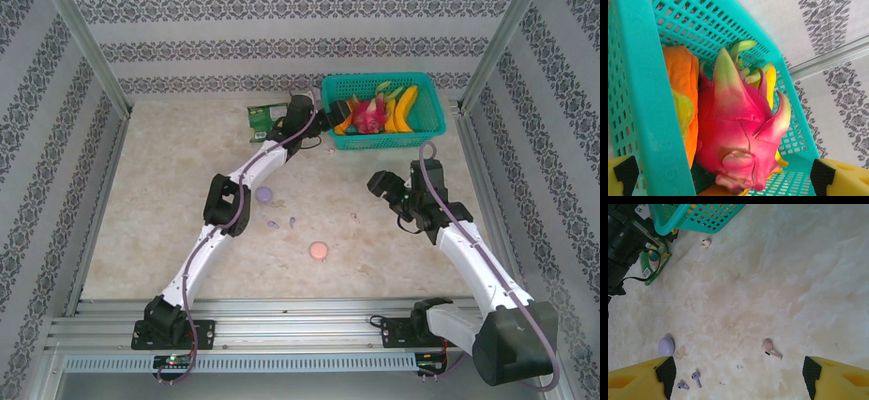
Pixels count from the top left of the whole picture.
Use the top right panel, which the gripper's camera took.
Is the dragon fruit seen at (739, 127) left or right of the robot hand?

right

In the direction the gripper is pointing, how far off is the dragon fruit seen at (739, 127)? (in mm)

67

